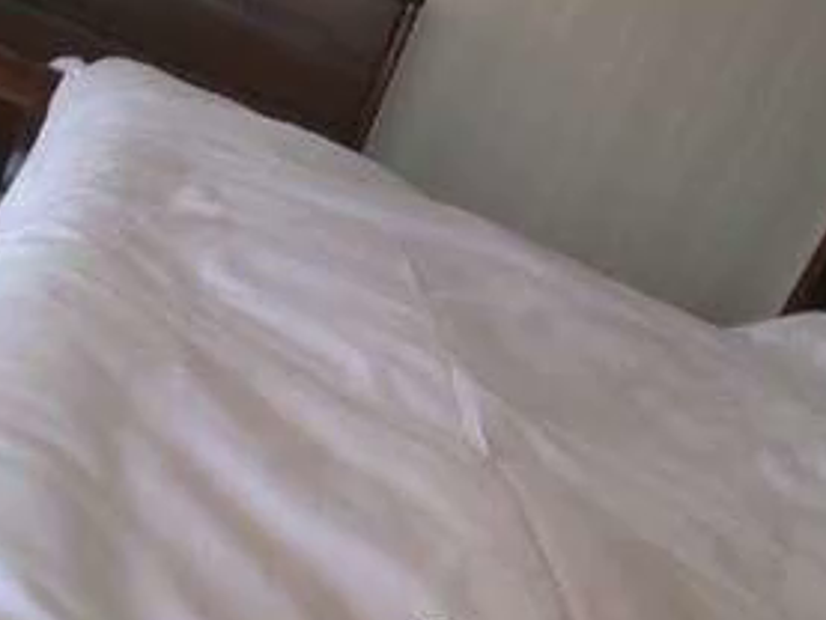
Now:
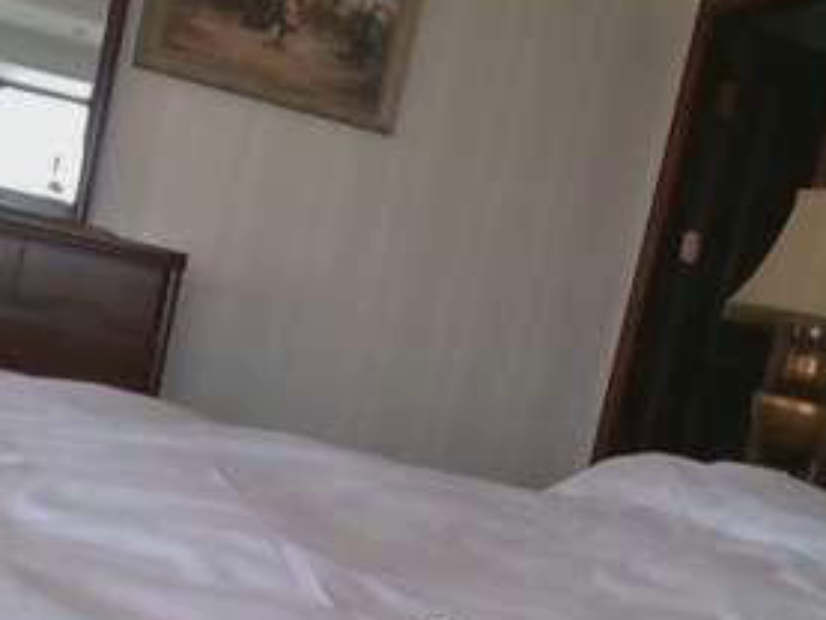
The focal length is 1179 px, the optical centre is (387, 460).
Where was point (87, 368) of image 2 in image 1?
[304, 90]
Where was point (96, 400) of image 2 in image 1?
[304, 150]
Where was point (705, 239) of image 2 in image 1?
out of view
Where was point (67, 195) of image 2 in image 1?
out of view
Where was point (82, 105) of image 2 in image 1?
out of view
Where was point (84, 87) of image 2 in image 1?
out of view
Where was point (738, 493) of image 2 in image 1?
out of view
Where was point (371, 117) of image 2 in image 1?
out of view
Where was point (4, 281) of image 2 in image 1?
out of view
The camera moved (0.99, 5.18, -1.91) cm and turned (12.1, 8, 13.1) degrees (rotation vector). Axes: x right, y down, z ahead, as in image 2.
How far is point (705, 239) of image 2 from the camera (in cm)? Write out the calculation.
In image 1: out of view, so can't triangulate
Depth ≈ 390.3 cm
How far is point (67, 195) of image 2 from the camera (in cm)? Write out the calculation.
In image 1: out of view, so can't triangulate
Depth ≈ 332.7 cm
